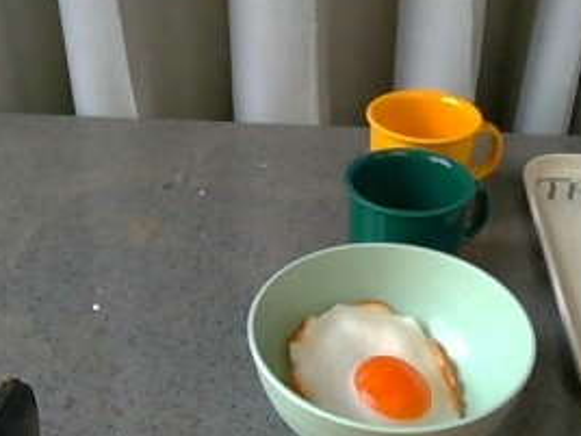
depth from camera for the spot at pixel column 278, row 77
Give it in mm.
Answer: That's 678 millimetres.
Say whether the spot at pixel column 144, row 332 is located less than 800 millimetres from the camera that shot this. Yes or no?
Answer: Yes
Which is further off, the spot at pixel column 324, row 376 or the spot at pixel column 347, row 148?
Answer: The spot at pixel column 347, row 148 is the more distant one.
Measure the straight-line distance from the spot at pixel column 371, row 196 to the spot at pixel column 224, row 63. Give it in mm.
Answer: My estimate is 250 millimetres.
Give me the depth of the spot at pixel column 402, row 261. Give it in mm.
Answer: I'd say 453 millimetres.
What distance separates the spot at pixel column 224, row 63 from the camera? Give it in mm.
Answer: Depth: 715 millimetres.
